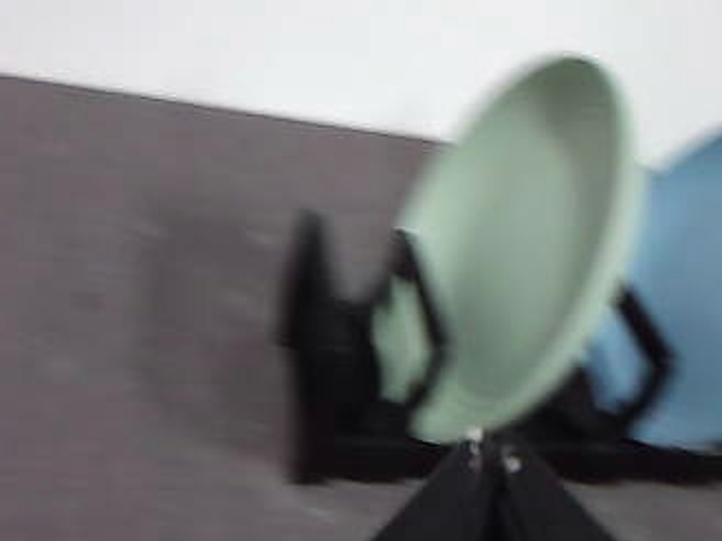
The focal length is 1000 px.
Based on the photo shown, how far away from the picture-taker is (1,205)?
1.988ft

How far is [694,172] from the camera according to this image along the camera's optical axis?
554mm

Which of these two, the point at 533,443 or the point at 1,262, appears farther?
the point at 1,262

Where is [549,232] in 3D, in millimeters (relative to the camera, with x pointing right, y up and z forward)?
(89, 18, 470)

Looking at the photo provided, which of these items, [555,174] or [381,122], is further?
[381,122]

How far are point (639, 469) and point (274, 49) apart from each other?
0.438 metres

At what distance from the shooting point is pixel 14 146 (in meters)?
0.666

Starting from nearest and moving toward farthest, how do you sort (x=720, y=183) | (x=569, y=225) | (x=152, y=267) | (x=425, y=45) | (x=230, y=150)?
(x=569, y=225) < (x=720, y=183) < (x=152, y=267) < (x=230, y=150) < (x=425, y=45)

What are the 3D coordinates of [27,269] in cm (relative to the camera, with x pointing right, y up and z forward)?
(-17.4, 0.1, 55.8)

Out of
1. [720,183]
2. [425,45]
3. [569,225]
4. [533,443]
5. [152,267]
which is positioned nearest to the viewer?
[569,225]

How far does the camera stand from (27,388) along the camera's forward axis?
481 millimetres

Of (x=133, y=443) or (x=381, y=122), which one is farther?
(x=381, y=122)

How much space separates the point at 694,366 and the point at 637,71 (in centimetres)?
39.7

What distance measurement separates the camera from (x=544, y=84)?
19.08 inches

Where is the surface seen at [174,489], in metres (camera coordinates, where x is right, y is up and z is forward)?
(-0.079, -0.094, 0.445)

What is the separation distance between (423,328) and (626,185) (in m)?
0.132

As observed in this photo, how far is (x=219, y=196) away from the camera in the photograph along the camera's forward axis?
2.191ft

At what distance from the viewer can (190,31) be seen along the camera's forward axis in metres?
0.762

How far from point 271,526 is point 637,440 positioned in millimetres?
192

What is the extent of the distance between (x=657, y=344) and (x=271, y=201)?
29.6cm

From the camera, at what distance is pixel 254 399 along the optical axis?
19.85 inches

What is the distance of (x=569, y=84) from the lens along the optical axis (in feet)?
1.532

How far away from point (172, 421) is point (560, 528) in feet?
1.306
